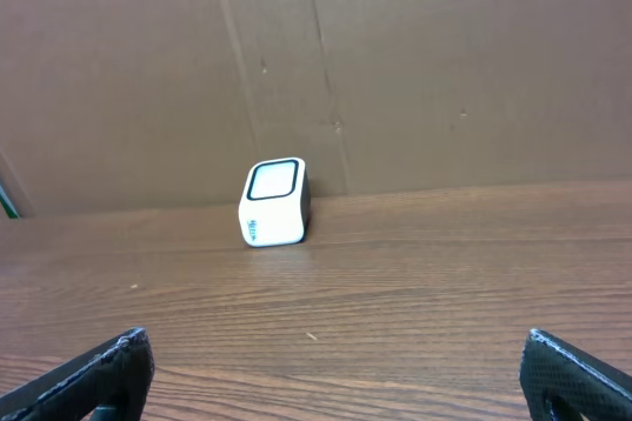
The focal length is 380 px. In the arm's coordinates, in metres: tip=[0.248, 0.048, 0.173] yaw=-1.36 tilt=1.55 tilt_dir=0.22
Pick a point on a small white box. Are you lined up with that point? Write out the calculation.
Small white box: at (275, 199)
Going straight down, the gripper lands: below the picture
Error right in the picture ≈ -0.110 m
Error up in the picture ≈ 0.413 m
Picture right, in the arm's axes = (cos(yaw), sin(yaw)) = (cos(-1.36), sin(-1.36)) = (0.209, -0.978)
Picture up, in the arm's axes = (-sin(yaw), cos(yaw)) = (0.978, 0.209)
Move = error right * picture right + error up * picture up = -0.110 * (0.209, -0.978) + 0.413 * (0.978, 0.209) = (0.381, 0.194) m
Goal = tip + move = (0.248, 0.048) + (0.381, 0.194) = (0.629, 0.242) m
Distance to move = sqrt(0.381^2 + 0.194^2) = 0.428 m
Lined up (within 0.02 m)? 0.428 >= 0.02, so no
